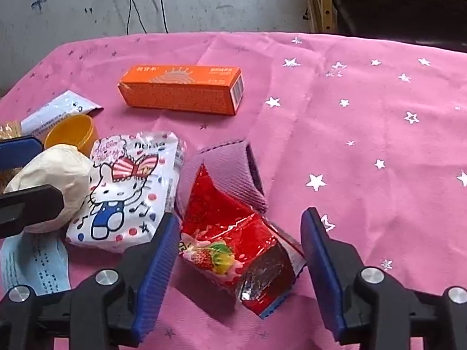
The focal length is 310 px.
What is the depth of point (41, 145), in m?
0.158
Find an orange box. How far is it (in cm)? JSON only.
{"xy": [182, 91], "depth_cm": 20.6}
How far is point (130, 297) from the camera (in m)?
0.073
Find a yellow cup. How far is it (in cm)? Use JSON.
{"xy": [73, 131], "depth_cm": 20.6}
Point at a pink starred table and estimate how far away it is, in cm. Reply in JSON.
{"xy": [435, 178], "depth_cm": 14.4}
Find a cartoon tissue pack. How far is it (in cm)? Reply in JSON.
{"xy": [127, 198], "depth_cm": 14.7}
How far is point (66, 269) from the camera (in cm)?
13.3
